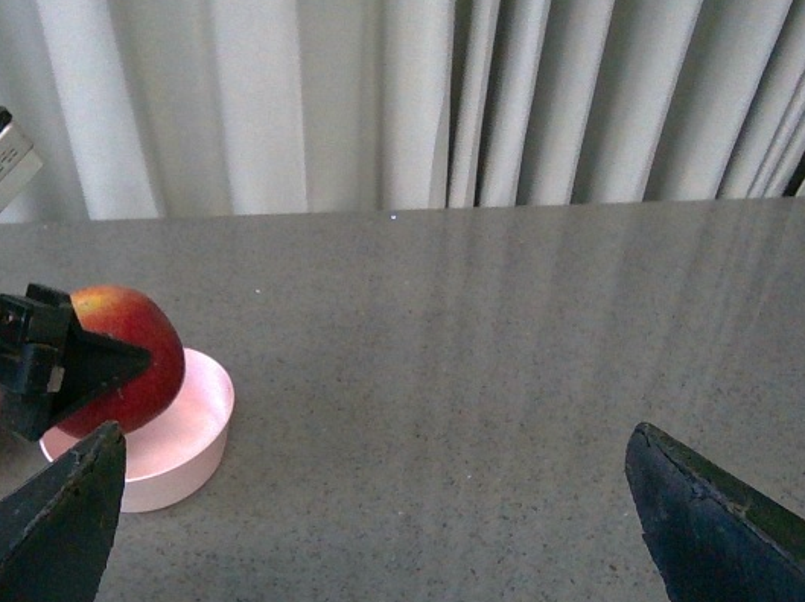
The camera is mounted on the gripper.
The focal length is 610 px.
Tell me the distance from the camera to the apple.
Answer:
34.1 cm
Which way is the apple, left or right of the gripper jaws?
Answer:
Left
